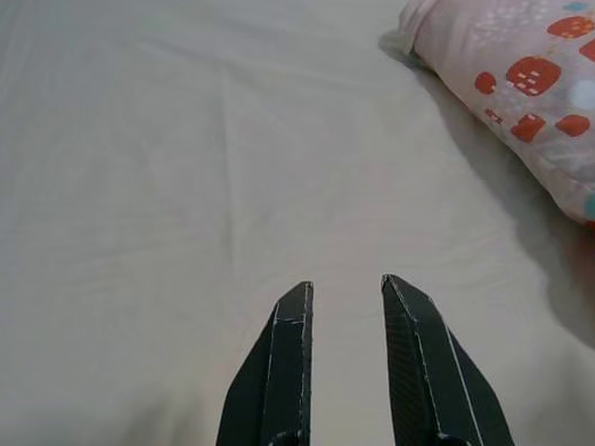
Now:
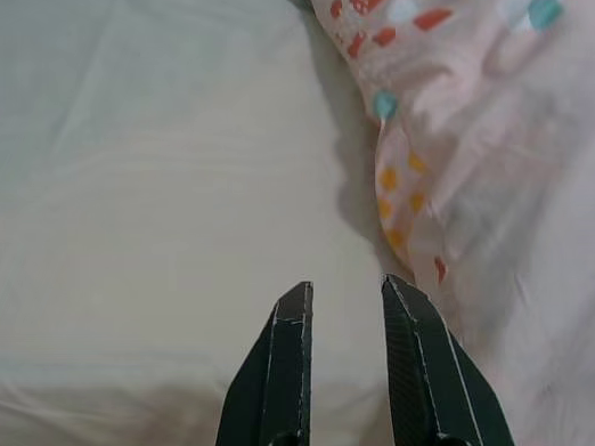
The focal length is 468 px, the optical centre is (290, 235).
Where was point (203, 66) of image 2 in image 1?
[343, 149]
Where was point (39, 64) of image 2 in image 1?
[173, 162]
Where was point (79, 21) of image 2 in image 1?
[194, 104]
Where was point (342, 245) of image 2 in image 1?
[574, 365]
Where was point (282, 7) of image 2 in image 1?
[394, 69]
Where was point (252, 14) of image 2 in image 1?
[367, 80]
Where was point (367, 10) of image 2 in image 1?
[536, 92]
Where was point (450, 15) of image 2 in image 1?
out of view
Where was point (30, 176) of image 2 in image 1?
[215, 307]
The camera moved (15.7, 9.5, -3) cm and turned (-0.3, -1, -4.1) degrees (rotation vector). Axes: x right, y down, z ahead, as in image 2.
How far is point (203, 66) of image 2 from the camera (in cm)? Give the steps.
Same point in image 1: (343, 149)
Lens distortion: small
With the camera's turn undone = (343, 149) rotated by (0.3, 1, 4.1) degrees = (357, 151)
Disparity in x = 357 - 203 = 154 px
Pixels from centre = 357 - 290 = 67 px
Depth = (focal length × move right - pixels from centre × move ahead) / disparity = (468 × 15.7 - 67 × (-3)) / 154 = (7347.6 - (-201)) / 154 = 7548.6 / 154 = 49.0 cm
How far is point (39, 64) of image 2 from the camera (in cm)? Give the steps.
Same point in image 1: (173, 162)
Lens distortion: small
With the camera's turn undone = (173, 162) rotated by (0.3, 1, 4.1) degrees = (187, 152)
Disparity in x = 187 - 39 = 148 px
Pixels from centre = 187 - 290 = -103 px
Depth = (focal length × move right - pixels from centre × move ahead) / disparity = (468 × 15.7 - (-103) × (-3)) / 148 = (7347.6 - 309) / 148 = 7038.6 / 148 = 47.6 cm
